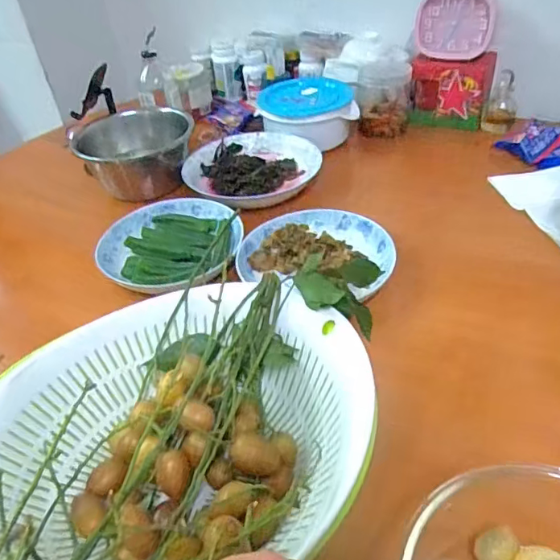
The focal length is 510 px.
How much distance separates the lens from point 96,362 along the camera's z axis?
0.42 meters

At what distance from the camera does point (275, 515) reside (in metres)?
0.34

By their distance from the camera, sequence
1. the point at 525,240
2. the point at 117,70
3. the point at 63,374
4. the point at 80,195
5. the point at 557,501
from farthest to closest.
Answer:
the point at 117,70, the point at 80,195, the point at 525,240, the point at 63,374, the point at 557,501

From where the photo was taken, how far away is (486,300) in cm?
55.3

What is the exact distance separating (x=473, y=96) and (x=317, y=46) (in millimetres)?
318

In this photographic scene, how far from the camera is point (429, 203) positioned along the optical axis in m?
0.71

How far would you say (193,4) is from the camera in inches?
48.58

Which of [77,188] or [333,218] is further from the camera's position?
[77,188]

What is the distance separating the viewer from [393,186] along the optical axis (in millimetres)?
779

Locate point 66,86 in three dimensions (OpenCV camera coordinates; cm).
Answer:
(-49.8, -45.1, 118.6)

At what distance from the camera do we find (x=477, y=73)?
0.81m

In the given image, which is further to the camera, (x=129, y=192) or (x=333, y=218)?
(x=129, y=192)

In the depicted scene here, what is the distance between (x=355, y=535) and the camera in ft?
1.15

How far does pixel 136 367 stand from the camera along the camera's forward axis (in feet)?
1.41

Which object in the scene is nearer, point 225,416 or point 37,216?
point 225,416

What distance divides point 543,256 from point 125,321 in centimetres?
46.6

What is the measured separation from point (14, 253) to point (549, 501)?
834 mm

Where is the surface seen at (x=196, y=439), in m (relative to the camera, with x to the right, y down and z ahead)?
(-0.060, 0.115, 0.365)

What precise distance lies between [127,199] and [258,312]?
18.38 inches

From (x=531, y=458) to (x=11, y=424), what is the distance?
0.40 meters

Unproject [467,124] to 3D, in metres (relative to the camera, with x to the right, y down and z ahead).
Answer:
(0.314, -0.261, 0.854)

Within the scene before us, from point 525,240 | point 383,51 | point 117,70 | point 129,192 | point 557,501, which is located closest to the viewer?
point 557,501

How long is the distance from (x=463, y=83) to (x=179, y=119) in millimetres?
461
